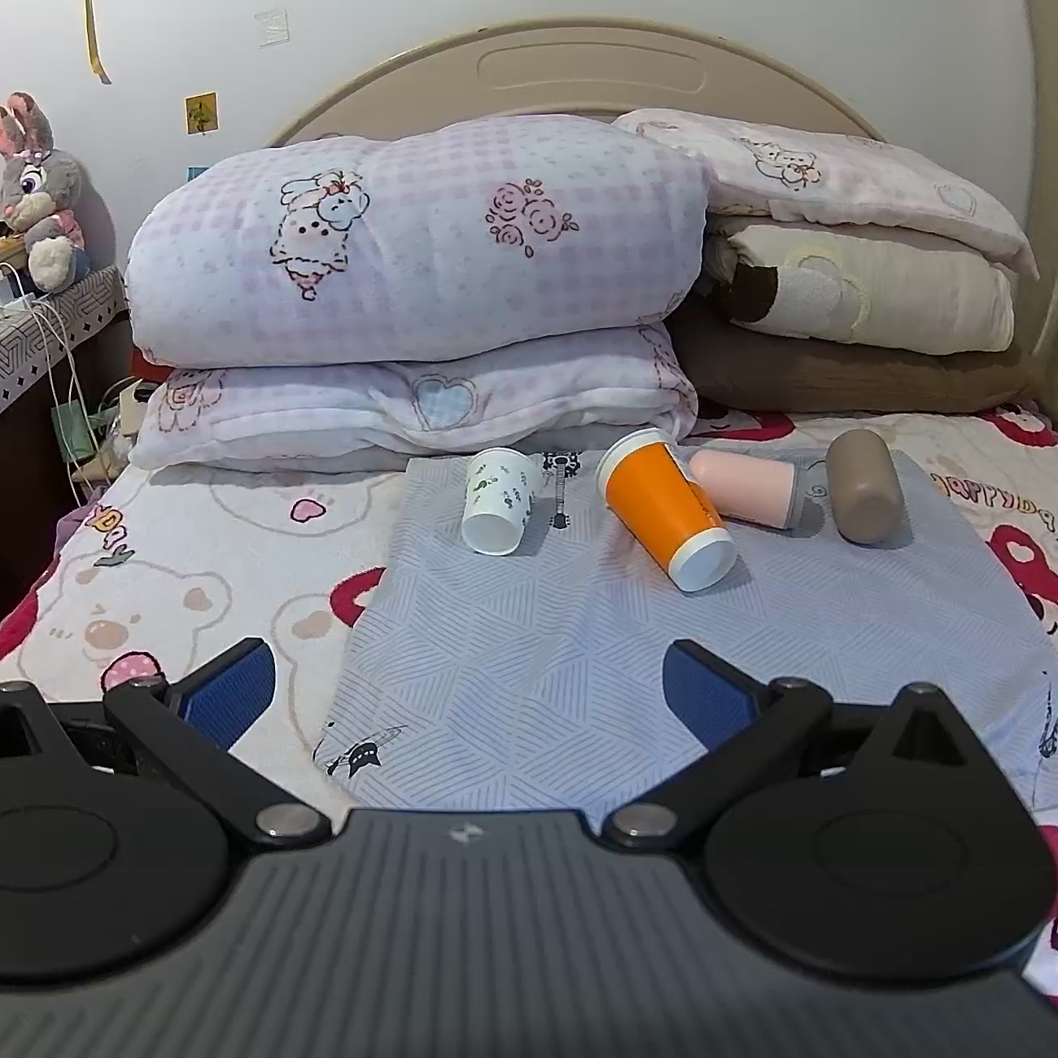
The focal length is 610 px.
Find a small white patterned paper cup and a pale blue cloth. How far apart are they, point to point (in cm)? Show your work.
Small white patterned paper cup: at (500, 501), depth ≈ 51.7 cm
Pale blue cloth: at (537, 652), depth ≈ 44.1 cm
Offset in the image plane ≈ 11.5 cm
Depth offset = 51.7 - 44.1 = 7.6 cm
Straight-line distance = sqrt(offset in the image plane^2 + depth offset^2) = sqrt(11.5^2 + 7.6^2) = 13.8 cm
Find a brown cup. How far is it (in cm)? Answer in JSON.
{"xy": [863, 487], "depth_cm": 46.6}
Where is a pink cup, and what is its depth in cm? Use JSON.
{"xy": [749, 489], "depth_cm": 50.6}
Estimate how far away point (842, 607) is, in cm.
43.3
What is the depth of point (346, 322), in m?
0.570
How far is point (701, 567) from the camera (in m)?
0.451
